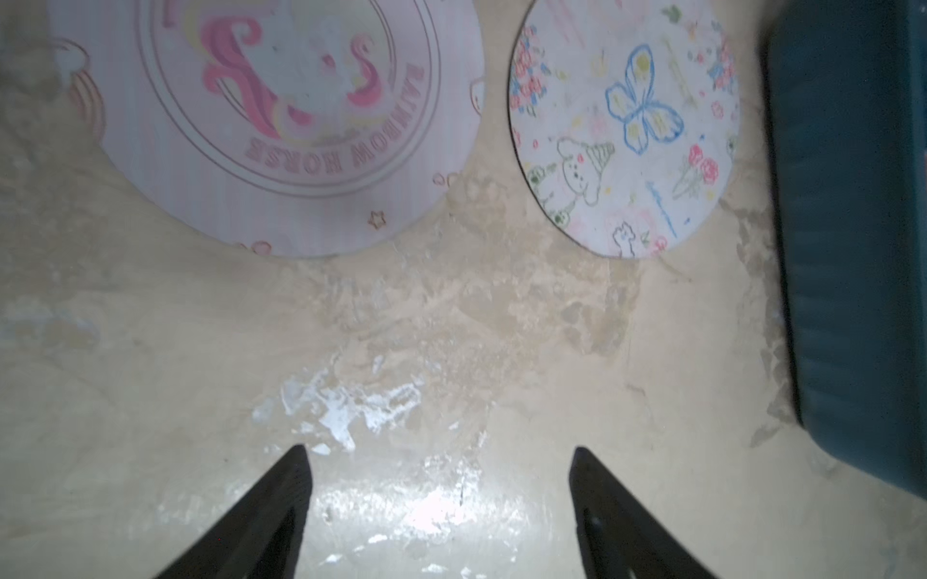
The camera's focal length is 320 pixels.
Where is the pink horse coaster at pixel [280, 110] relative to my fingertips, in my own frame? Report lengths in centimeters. Travel 7.6 centimetres left, 8.7 centimetres up and 9.6 centimetres forward.
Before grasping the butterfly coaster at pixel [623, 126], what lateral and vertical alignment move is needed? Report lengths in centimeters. 10.2 centimetres right and 7.9 centimetres up in the gripper's frame.
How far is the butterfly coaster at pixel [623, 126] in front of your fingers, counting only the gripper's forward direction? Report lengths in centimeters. Around 15.1 centimetres to go.
